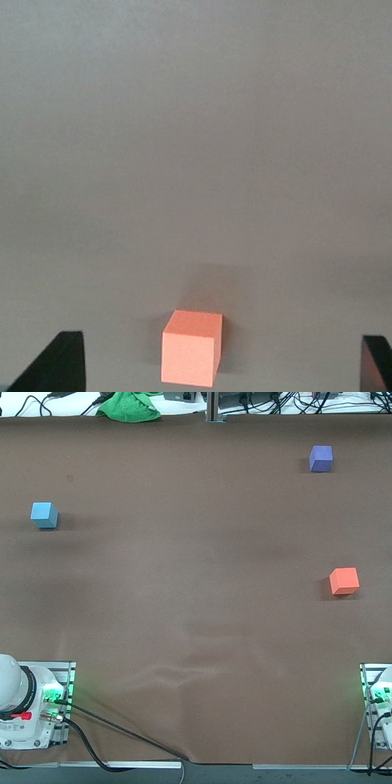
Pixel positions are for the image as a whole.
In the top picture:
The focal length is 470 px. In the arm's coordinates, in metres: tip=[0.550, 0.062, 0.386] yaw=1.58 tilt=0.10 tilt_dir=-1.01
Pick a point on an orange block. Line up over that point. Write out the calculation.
Orange block: pixel (193, 346)
Spot straight below the gripper: (272, 169)
Gap right in the picture ~ -0.090 m
Gap up in the picture ~ -0.196 m
Picture right, in the arm's axes = (cos(yaw), sin(yaw)) = (cos(1.58), sin(1.58)) = (-0.009, 1.000)
Picture up, in the arm's axes = (-sin(yaw), cos(yaw)) = (-1.000, -0.009)
Move = gap right * picture right + gap up * picture up = -0.090 * (-0.009, 1.000) + (-0.196) * (-1.000, -0.009) = (0.197, -0.088) m
New position = tip + move = (0.550, 0.062) + (0.197, -0.088) = (0.747, -0.026) m
Length of the move = sqrt(0.197**2 + (-0.088)**2) = 0.216 m
Lined up already (within 0.02 m)? 0.216 >= 0.02, so no
